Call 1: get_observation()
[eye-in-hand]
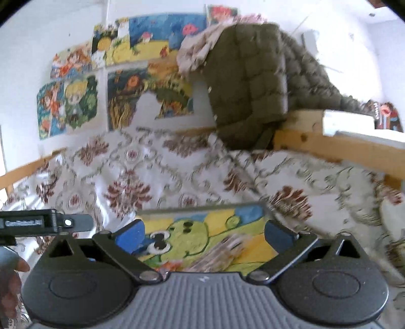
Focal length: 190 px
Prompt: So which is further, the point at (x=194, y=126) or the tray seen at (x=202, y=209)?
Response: Between the point at (x=194, y=126) and the tray seen at (x=202, y=209), the one lying at greater depth is the point at (x=194, y=126).

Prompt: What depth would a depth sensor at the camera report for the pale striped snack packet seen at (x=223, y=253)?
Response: Measured from the camera, the pale striped snack packet seen at (x=223, y=253) is 277 mm away.

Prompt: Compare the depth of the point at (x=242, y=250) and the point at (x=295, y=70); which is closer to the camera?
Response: Of the point at (x=295, y=70) and the point at (x=242, y=250), the one nearer the lens is the point at (x=242, y=250).

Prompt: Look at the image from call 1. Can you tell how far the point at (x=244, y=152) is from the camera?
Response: From the lens, the point at (x=244, y=152) is about 689 mm away.

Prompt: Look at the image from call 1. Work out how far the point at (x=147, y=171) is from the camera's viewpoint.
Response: Measured from the camera, the point at (x=147, y=171) is 608 mm away.

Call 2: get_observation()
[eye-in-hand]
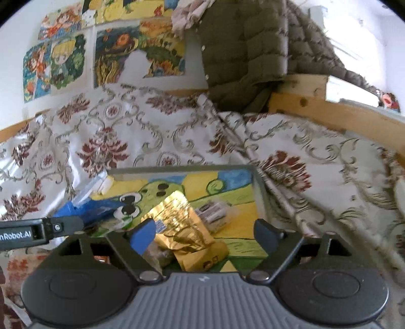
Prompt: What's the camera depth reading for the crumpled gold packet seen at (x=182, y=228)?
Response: The distance from the camera to the crumpled gold packet seen at (x=182, y=228) is 211 mm.

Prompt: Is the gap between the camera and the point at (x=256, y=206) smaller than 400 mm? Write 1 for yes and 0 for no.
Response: 1

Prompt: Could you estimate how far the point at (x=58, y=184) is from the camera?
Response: The depth of the point at (x=58, y=184) is 365 mm.

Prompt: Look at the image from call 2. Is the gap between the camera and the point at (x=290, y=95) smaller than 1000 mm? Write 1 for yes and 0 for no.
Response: 1

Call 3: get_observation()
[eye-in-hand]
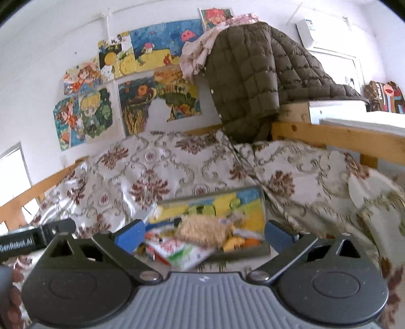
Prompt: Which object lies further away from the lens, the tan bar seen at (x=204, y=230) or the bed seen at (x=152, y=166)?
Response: In terms of distance to the camera, between the tan bar seen at (x=204, y=230) and the bed seen at (x=152, y=166) the larger belongs to the bed.

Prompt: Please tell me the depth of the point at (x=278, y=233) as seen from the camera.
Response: In this image, the depth of the point at (x=278, y=233) is roughly 104 mm.

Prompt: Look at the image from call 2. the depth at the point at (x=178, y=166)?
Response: Seen from the camera, the point at (x=178, y=166) lies at a depth of 388 mm.

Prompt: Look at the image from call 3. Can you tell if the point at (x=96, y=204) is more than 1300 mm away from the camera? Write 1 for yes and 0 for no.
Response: 0

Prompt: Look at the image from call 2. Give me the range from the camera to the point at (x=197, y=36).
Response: Looking through the camera, the point at (x=197, y=36) is about 836 mm away.

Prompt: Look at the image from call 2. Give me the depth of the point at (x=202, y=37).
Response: The point at (x=202, y=37) lies at roughly 650 mm from the camera.

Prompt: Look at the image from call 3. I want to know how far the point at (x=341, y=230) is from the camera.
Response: The picture puts the point at (x=341, y=230) at a depth of 250 mm.

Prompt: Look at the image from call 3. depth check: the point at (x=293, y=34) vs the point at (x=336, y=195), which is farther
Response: Measured from the camera, the farther of the point at (x=293, y=34) and the point at (x=336, y=195) is the point at (x=293, y=34).

